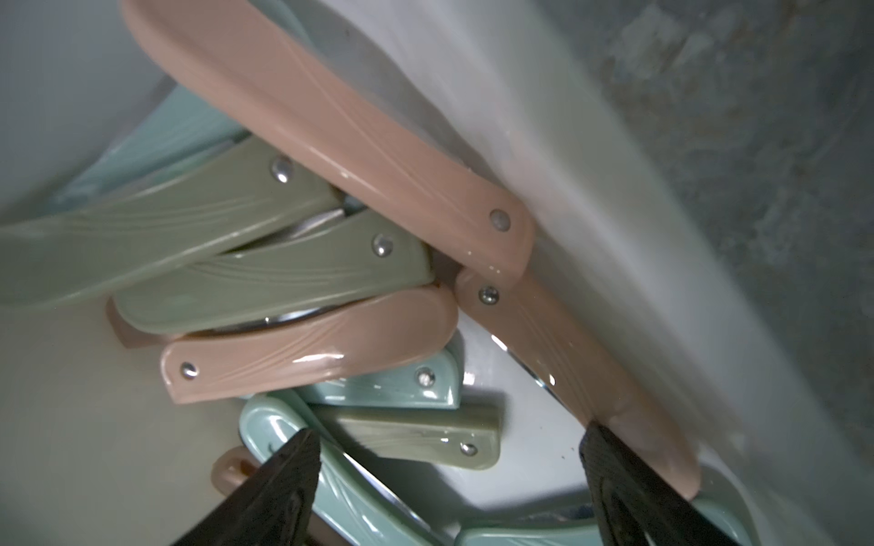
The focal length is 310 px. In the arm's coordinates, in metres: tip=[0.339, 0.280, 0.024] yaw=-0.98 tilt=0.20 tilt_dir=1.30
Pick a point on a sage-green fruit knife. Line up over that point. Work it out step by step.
Sage-green fruit knife: pixel (214, 201)
Going straight down, the gripper lands at: (448, 425)
Error right in the image ≈ -0.062 m
Error up in the image ≈ 0.068 m
Image right, in the arm's axes = (cos(yaw), sin(yaw)) = (cos(-0.98), sin(-0.98)) = (0.557, -0.830)
Image up, in the arm's axes = (-sin(yaw), cos(yaw)) = (0.830, 0.557)
Move = error right × image right + error up × image up = -0.062 × (0.557, -0.830) + 0.068 × (0.830, 0.557) = (0.022, 0.089) m
New position = tip + move = (0.339, 0.280) + (0.022, 0.089) = (0.361, 0.369) m
Distance to move = √(0.022² + 0.089²) = 0.092 m
Already lined up (within 0.02 m)? 0.092 ≥ 0.02, so no
